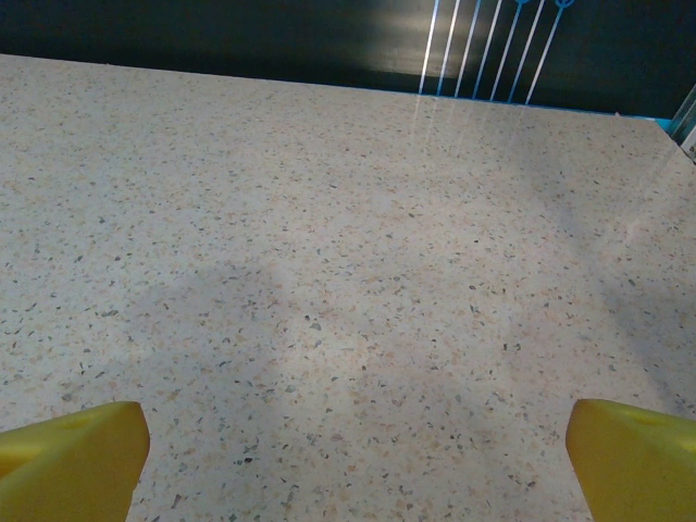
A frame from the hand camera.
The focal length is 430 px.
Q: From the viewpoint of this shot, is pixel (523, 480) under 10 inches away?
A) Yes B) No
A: A)
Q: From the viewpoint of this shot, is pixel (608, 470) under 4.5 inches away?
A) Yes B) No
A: A)
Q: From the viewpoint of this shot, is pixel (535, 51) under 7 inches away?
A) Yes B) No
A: B)
